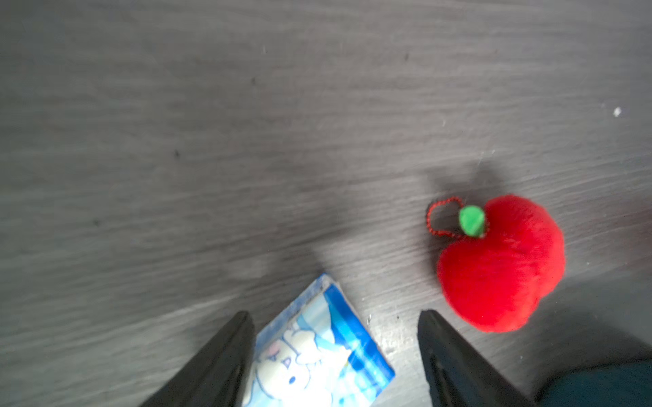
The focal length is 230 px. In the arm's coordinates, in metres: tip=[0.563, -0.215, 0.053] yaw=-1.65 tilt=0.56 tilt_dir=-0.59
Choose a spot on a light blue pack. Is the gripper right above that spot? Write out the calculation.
Light blue pack: pixel (317, 352)
Where the gripper would land: (330, 324)
Offset right in the image ~ -0.006 m
Offset up in the image ~ -0.010 m
Image right, in the arm's axes = (cos(yaw), sin(yaw)) = (cos(-1.65), sin(-1.65)) = (-0.079, -0.997)
Image up, in the arm's axes = (-sin(yaw), cos(yaw)) = (0.997, -0.079)
Move = offset right * image right + offset up * image up = -0.006 * (-0.079, -0.997) + (-0.010) * (0.997, -0.079) = (-0.009, 0.007) m
Target = tip + move = (0.563, -0.215) + (-0.009, 0.007) = (0.554, -0.208) m
Length of the move = sqrt((-0.009)**2 + 0.007**2) = 0.011 m
Lined up (within 0.02 m)? 0.011 < 0.02, so yes
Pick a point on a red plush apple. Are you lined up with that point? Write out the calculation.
Red plush apple: pixel (501, 264)
Where the gripper would land: (330, 324)
Offset right in the image ~ 0.089 m
Offset up in the image ~ 0.018 m
Image right, in the arm's axes = (cos(yaw), sin(yaw)) = (cos(-1.65), sin(-1.65)) = (-0.079, -0.997)
Image up, in the arm's axes = (-sin(yaw), cos(yaw)) = (0.997, -0.079)
Move = offset right * image right + offset up * image up = 0.089 * (-0.079, -0.997) + 0.018 * (0.997, -0.079) = (0.011, -0.090) m
Target = tip + move = (0.563, -0.215) + (0.011, -0.090) = (0.574, -0.305) m
Length of the move = sqrt(0.011**2 + (-0.090)**2) = 0.091 m
Lined up (within 0.02 m)? 0.091 >= 0.02, so no
